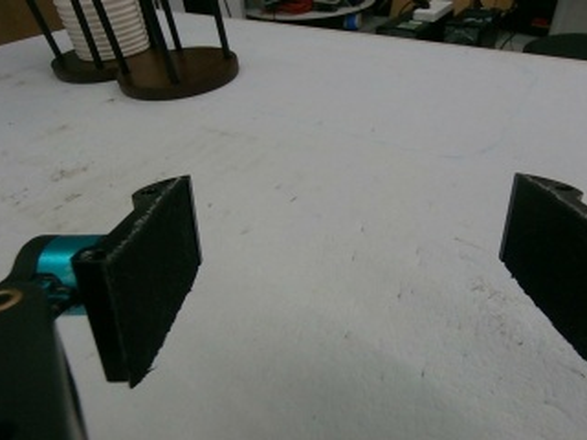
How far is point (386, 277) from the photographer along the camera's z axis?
0.16m

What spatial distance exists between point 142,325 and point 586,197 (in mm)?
209

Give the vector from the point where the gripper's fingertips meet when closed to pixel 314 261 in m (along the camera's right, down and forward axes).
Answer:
(-0.006, 0.012, 0.065)

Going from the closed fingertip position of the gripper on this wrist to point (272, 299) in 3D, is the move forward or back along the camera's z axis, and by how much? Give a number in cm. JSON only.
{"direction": "forward", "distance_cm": 5.0}

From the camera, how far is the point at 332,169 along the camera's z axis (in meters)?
0.23

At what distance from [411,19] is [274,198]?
152.2cm

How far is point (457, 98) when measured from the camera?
0.945ft

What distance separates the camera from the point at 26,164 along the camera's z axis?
0.887ft

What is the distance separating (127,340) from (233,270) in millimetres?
102

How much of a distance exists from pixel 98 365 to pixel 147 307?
82mm

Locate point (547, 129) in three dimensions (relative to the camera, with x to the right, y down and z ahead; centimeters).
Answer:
(16.1, -5.8, 24.2)

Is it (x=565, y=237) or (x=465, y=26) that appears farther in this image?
(x=465, y=26)

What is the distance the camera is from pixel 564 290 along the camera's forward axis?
8.0cm

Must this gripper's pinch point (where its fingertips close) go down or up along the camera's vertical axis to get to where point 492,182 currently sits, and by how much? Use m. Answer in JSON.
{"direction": "up", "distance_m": 0.026}

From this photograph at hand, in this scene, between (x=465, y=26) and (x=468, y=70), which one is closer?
(x=468, y=70)

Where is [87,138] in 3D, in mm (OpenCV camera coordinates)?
(-146, -58, 291)

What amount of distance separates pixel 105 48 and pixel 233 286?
32.7 cm

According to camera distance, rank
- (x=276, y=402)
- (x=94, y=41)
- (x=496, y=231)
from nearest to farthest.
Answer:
(x=276, y=402)
(x=496, y=231)
(x=94, y=41)

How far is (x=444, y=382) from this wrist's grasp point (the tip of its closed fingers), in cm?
6.0

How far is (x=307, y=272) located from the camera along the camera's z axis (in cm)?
17.2

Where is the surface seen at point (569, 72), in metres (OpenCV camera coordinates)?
(0.223, -0.119, 0.306)

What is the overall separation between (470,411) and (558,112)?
22.8 centimetres

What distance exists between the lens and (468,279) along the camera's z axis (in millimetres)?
158

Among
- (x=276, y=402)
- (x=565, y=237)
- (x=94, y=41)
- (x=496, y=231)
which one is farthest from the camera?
(x=94, y=41)

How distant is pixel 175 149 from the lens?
266 millimetres

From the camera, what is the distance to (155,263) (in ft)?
0.28

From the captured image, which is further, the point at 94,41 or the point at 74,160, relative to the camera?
the point at 94,41
